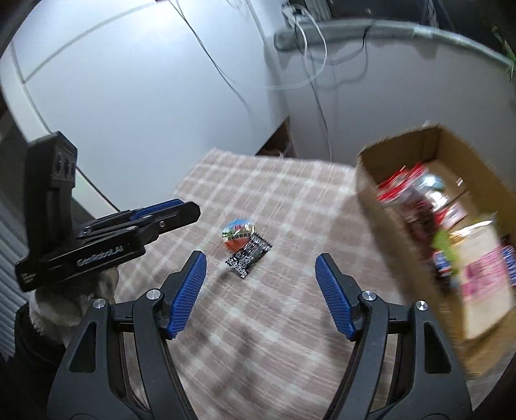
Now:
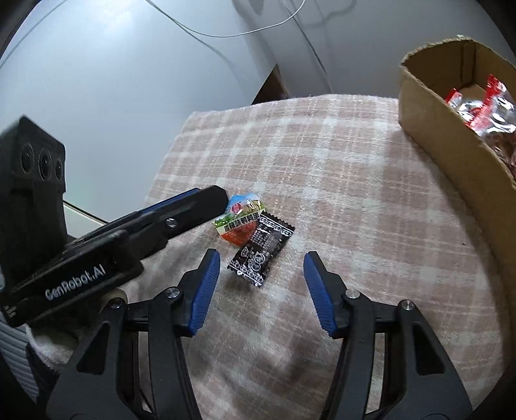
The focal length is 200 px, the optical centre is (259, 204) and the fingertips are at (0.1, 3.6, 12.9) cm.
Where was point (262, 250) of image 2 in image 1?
[249, 255]
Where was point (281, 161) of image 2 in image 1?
[271, 203]
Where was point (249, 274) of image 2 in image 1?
[238, 268]
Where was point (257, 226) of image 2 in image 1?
[248, 241]
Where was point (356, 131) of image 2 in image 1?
[325, 192]
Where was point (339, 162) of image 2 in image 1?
[308, 210]
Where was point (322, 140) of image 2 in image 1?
[301, 194]
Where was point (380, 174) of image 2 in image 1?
[333, 221]
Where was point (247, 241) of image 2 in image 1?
[240, 249]
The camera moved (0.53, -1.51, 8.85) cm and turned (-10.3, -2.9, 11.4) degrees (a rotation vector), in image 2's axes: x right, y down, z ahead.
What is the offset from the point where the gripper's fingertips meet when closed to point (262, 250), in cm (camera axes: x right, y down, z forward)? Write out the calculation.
Same point in image 1: (249, 255)
Lens distortion: small
Without the rotation = (249, 255) rotated by (10.3, 2.9, -11.4) degrees = (266, 218)
Disparity in y = 218 - 250 = -32 px
Pixels from centre = 218 - 204 = 14 px
Depth = (focal length × move down - pixels from centre × move ahead) / disparity = (200 × (-1.51) - 14 × 8.85) / (-32) = (-302 - 123.9) / (-32) = -425.9 / (-32) = 13.3 cm
Right of the camera = (x - centre x) × depth / focal length = (262 - 259) × 13.3 / 200 = 0.2 cm
Down from the camera = (y - centre y) × depth / focal length = (250 - 204) × 13.3 / 200 = 3.1 cm
From the fingertips = (right, down, depth) - fingertips = (0.2, 3.1, 13.3) - (0.1, 3.6, 12.9) = (0.1, -0.5, 0.4) cm
Would closing now pinch that exact spot? maybe
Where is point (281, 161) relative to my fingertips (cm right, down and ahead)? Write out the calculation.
Same point in image 1: (271, 203)
Lens distortion: small
Without the rotation = (271, 203) rotated by (10.3, 2.9, -11.4) degrees = (277, 163)
Disparity in x = 277 - 281 = -4 px, too small to triangulate
Depth by eye ≈ 17.4 cm
Right of the camera ≈ 1.9 cm
Down from the camera ≈ -3.9 cm
From the fingertips = (right, down, depth) - fingertips = (1.9, -3.9, 17.4) - (0.1, 3.6, 12.9) = (1.8, -7.5, 4.5) cm
Would closing now pinch that exact spot? no
